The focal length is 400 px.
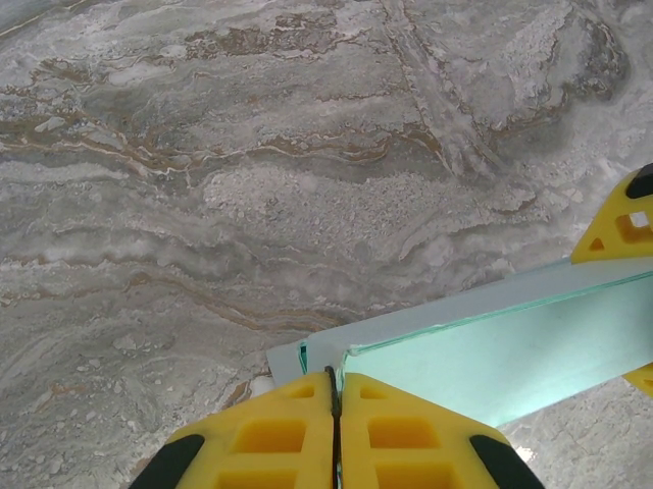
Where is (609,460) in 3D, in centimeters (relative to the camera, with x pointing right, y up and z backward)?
(15.7, -12.2, -22.4)

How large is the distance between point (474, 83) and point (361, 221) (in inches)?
6.48

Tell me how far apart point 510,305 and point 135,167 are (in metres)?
0.219

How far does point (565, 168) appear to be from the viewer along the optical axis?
0.303 meters

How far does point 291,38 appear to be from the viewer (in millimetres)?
301

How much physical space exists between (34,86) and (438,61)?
0.936 feet

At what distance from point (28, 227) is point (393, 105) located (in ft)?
0.798

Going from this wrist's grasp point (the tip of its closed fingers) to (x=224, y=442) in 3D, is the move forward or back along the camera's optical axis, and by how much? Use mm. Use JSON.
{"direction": "back", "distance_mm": 32}

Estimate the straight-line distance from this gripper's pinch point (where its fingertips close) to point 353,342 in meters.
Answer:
0.014

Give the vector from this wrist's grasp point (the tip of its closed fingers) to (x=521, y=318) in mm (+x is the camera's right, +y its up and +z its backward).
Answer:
(53, 14, -20)

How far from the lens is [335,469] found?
0.061m

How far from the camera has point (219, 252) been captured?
0.750 ft

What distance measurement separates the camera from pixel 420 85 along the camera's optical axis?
1.009ft

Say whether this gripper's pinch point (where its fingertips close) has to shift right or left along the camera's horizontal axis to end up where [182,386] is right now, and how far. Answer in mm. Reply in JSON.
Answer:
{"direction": "left", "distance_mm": 76}

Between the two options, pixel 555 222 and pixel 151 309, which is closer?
pixel 151 309

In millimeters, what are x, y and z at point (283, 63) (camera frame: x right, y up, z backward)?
(-35, 132, -290)

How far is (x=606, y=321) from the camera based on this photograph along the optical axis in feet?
0.409

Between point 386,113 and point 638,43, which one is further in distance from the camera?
point 638,43

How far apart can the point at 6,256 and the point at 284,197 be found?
0.151 meters

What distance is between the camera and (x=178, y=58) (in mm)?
274

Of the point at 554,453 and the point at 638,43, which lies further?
the point at 638,43

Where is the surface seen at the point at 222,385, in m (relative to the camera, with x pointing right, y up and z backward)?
(-0.055, -0.071, -0.203)

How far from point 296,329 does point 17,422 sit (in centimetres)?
13.4

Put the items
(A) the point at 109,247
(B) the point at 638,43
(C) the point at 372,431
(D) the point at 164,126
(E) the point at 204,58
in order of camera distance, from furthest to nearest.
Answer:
(B) the point at 638,43
(E) the point at 204,58
(D) the point at 164,126
(A) the point at 109,247
(C) the point at 372,431

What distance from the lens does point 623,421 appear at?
9.24 inches

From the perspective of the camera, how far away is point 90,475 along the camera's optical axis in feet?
0.585

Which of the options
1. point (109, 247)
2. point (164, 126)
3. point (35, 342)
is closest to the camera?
point (35, 342)
